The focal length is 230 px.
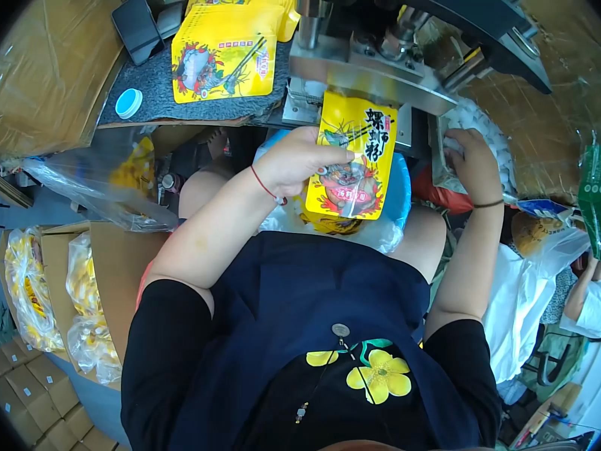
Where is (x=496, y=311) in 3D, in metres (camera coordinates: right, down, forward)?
(0.686, 0.303, 0.558)

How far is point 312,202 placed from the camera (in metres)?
0.303

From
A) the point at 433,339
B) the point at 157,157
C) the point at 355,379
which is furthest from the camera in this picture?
the point at 157,157

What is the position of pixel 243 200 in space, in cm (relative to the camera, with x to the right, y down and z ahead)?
(-6.9, -3.0, 27.4)

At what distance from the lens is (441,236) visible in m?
0.530

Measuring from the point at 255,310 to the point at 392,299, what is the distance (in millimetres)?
240

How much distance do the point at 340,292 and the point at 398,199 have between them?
0.285 m

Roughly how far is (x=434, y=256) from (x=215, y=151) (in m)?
0.860

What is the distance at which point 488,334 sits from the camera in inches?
21.61

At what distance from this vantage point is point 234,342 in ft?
0.791

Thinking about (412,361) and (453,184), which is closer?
(412,361)

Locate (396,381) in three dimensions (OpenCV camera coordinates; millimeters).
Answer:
(107, 178, 206)

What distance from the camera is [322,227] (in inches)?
26.83

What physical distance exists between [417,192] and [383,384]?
2.891ft

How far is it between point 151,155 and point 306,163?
2.359 feet

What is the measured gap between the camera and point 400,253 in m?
0.510

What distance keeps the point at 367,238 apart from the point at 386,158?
286 millimetres

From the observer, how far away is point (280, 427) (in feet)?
0.490

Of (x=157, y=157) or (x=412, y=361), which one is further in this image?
(x=157, y=157)

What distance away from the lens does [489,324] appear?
1.850 ft

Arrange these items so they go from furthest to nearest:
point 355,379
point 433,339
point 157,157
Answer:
point 157,157, point 433,339, point 355,379

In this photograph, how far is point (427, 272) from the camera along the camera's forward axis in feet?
1.645
